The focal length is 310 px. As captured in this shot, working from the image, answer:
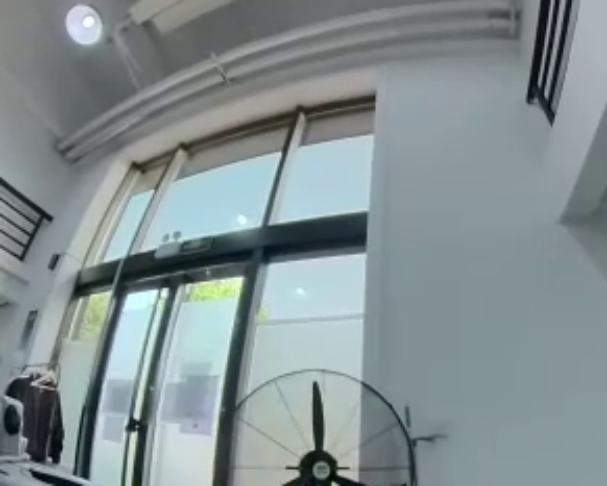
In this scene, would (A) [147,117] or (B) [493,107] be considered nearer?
(B) [493,107]

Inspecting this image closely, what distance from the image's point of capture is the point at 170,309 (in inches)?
100.24

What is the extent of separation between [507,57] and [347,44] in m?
1.499

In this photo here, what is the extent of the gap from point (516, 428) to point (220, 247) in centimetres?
237.1

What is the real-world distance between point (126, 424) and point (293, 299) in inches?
62.15

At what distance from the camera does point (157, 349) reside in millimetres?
2378

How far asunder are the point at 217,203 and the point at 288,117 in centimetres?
121.1

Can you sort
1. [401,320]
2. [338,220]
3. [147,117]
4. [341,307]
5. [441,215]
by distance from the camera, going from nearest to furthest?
[401,320]
[441,215]
[341,307]
[338,220]
[147,117]

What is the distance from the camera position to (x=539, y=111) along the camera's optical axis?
6.456ft

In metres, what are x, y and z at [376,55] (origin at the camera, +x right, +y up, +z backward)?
(0.609, 1.866, -3.001)

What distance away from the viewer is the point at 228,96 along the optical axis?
11.575ft

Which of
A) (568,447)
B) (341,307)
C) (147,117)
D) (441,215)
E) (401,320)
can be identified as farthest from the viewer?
(147,117)

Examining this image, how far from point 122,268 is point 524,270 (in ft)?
10.915

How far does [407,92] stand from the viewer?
2.558 m

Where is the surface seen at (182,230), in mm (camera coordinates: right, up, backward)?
(-1132, 141, -3096)

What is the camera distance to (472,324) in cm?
129.9

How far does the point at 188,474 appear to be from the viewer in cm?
173.6

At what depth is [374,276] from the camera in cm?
165.7

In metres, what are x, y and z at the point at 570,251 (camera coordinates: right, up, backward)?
(1.377, 0.036, -1.303)

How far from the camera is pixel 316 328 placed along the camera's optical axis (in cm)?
197.3

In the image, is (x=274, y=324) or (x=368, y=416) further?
(x=274, y=324)

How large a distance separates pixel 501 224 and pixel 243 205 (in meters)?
2.134

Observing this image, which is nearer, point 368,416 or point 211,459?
point 368,416
